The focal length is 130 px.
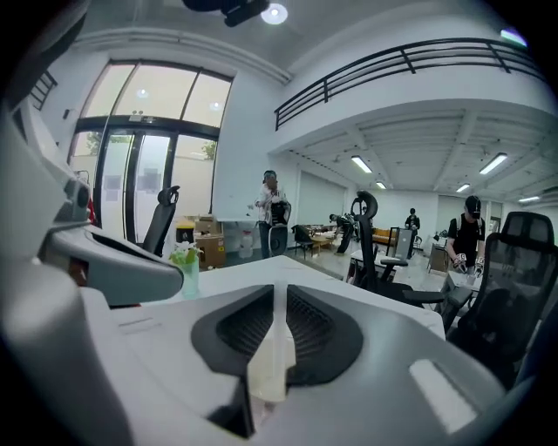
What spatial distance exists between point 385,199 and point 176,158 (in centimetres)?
663.6

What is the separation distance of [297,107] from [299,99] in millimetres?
206

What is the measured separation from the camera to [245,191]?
9.523ft

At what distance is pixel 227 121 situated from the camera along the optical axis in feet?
7.867

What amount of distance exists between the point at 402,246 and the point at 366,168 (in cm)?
228.5

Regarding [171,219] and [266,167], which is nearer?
[171,219]

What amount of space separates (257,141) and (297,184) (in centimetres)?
162.6

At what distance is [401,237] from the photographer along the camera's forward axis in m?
2.738

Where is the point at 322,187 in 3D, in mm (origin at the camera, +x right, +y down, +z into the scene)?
(1510, -1216, 4592)

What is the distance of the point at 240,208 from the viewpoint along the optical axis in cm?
287.3

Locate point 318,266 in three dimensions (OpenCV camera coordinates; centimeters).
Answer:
(80.5, 95.7, 264.9)

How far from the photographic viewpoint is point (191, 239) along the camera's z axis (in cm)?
227.5

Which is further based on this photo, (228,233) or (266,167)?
(266,167)

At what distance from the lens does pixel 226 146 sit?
2.506 meters

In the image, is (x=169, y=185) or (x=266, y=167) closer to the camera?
(x=169, y=185)

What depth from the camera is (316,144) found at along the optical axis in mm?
2766

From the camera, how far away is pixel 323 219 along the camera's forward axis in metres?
4.794
